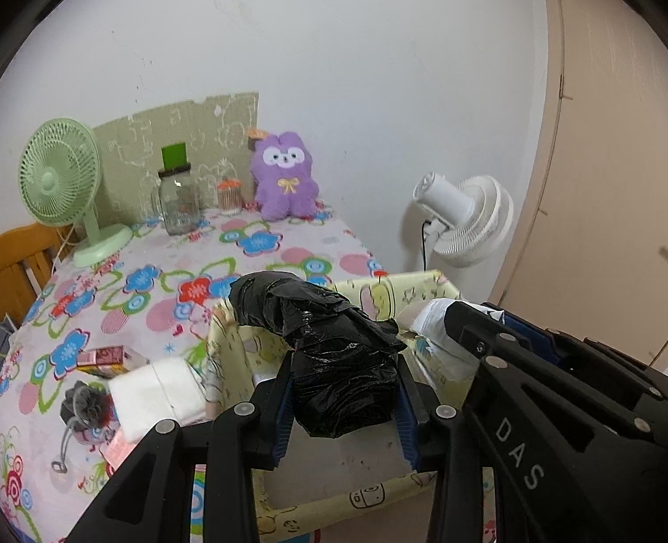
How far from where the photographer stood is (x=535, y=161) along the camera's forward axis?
2.714 feet

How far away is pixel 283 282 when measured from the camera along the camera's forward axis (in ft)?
0.38

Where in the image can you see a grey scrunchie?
(83, 406)

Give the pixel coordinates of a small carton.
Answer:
(102, 360)

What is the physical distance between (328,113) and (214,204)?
368mm

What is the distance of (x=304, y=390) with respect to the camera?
93 mm

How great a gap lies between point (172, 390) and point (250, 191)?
1.827ft

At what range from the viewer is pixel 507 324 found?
0.11m

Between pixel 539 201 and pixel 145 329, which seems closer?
pixel 145 329

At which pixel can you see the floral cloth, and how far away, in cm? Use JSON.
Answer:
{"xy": [269, 246], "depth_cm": 46.1}

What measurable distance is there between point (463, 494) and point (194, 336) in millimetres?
310

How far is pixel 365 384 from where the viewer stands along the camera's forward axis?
9.2cm

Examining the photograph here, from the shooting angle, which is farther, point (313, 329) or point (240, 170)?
point (240, 170)

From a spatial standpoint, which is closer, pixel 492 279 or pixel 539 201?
pixel 539 201

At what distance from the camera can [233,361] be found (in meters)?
0.18

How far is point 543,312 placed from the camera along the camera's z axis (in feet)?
2.91

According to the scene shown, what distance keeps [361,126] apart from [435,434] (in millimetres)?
723

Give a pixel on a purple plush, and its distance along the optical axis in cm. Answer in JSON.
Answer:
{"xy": [286, 178], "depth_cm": 53.5}

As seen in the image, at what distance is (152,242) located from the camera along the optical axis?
47.5 cm

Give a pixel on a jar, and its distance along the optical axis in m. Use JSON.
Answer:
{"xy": [179, 197], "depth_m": 0.463}

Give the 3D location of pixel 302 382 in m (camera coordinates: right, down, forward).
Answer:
(-0.012, 0.040, 0.093)

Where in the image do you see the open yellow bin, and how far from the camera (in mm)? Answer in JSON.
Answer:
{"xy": [427, 285], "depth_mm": 235}

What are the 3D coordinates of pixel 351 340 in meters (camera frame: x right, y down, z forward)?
(0.007, 0.026, 0.099)
